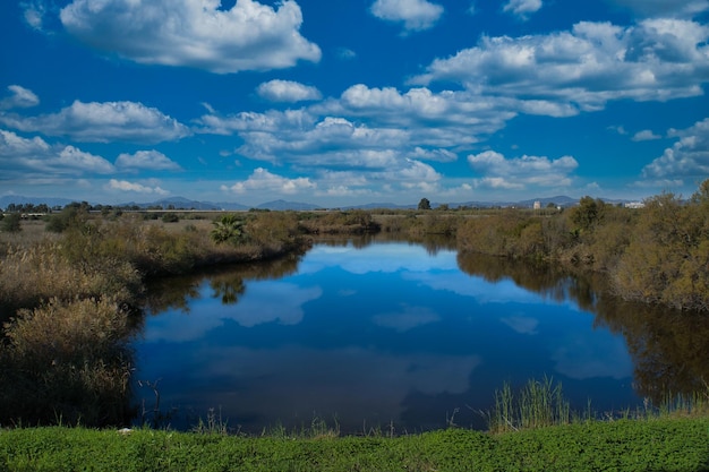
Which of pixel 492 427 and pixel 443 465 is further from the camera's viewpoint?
pixel 492 427

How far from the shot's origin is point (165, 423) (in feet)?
30.6

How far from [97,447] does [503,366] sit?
10.1 metres

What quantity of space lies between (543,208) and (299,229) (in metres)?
37.8

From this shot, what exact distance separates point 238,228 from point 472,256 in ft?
64.5

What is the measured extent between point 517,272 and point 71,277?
25768 mm

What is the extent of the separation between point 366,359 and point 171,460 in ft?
27.9

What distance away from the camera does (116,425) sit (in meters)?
9.05

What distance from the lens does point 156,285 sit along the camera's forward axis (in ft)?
84.0

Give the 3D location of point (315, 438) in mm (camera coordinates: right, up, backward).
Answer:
(-590, -3063, -7535)

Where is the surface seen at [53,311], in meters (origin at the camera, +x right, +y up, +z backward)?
(-6.81, -1.72, -11.29)

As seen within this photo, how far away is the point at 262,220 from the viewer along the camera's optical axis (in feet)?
163

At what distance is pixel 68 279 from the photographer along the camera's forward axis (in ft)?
50.0

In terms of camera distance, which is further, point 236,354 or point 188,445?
point 236,354

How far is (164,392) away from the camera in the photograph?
11.0 meters

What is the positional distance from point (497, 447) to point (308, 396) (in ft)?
18.1

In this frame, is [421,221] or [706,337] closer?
[706,337]

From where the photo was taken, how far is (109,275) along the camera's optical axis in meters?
19.4

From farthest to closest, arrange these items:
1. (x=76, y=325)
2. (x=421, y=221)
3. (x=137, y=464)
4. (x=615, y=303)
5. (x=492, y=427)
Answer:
(x=421, y=221) → (x=615, y=303) → (x=76, y=325) → (x=492, y=427) → (x=137, y=464)

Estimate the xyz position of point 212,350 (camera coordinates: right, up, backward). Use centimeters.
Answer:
(-418, -337, -1468)

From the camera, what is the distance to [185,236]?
3400 centimetres

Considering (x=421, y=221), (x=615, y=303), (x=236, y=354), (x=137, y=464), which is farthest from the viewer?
(x=421, y=221)

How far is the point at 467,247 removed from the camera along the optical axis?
4762 centimetres
